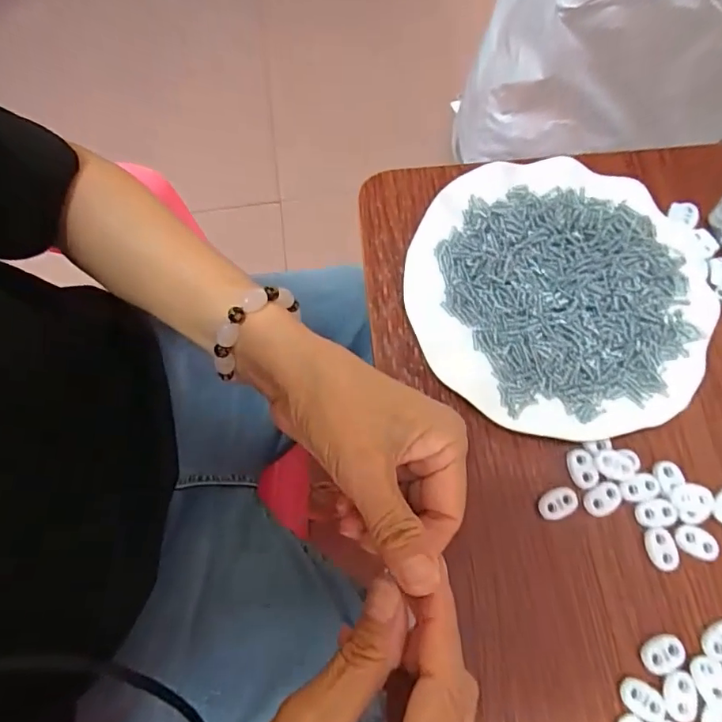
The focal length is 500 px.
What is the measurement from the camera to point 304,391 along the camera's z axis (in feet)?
0.730

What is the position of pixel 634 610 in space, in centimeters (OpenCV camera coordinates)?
(15.1, 13.8, 27.8)

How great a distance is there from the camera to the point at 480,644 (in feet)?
0.904

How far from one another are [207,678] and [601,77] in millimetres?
698

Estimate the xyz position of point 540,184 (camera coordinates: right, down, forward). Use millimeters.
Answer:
(123, -121, 342)

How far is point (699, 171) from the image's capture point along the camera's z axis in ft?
1.238

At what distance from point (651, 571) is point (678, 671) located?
48mm

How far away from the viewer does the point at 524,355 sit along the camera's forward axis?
304 mm

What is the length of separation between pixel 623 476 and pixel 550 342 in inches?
3.43

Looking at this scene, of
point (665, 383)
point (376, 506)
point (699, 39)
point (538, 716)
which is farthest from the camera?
point (699, 39)

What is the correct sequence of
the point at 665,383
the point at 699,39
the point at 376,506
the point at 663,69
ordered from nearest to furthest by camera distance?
the point at 376,506 → the point at 665,383 → the point at 699,39 → the point at 663,69

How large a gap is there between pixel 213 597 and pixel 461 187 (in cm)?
36.1

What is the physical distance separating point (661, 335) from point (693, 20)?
33.8cm

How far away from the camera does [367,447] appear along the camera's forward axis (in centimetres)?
20.8

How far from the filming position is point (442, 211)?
0.326 metres

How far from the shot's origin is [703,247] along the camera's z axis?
337 mm

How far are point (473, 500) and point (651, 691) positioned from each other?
0.126m

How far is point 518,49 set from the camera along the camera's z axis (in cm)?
61.3

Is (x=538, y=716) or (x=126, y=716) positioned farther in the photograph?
(x=126, y=716)

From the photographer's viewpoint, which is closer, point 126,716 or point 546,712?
point 546,712

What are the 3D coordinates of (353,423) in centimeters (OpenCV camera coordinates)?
(-0.3, 2.7, 21.7)

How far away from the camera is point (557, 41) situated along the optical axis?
55.0 centimetres

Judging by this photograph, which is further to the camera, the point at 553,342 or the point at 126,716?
the point at 126,716
